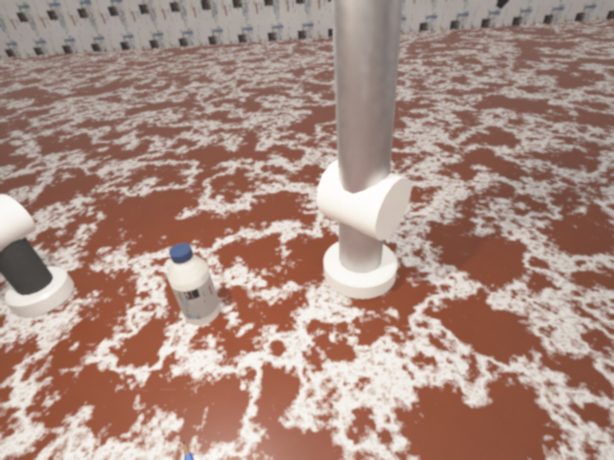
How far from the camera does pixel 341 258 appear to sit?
563mm

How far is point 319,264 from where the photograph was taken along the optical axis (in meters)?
0.63

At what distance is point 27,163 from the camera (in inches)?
42.14

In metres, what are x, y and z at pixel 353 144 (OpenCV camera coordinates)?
(0.057, -0.106, 0.419)

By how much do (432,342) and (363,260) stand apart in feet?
0.50

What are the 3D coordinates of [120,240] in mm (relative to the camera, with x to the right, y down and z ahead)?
(-396, 21, 722)

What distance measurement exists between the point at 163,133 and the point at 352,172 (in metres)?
0.99

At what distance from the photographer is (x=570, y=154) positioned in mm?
915

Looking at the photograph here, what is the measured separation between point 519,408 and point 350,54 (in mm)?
454

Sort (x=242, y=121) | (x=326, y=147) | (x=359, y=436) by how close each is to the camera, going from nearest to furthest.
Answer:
(x=359, y=436) < (x=326, y=147) < (x=242, y=121)

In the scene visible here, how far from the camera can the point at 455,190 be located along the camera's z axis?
806 millimetres

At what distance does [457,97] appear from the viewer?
1355 millimetres

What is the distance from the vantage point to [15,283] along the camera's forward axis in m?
0.54

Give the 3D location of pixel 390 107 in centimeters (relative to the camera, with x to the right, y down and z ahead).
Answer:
(9.8, -14.3, 39.8)

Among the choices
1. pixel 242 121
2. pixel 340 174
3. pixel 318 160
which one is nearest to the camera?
pixel 340 174

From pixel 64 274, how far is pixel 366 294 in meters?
0.52

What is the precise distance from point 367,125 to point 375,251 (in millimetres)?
209

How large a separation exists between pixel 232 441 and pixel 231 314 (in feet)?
0.62

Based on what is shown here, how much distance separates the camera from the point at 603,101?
1.23 meters

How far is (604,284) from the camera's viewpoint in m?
0.55

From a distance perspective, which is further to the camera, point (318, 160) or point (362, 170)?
point (318, 160)

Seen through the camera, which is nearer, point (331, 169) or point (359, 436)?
point (359, 436)

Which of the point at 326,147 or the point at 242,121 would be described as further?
the point at 242,121
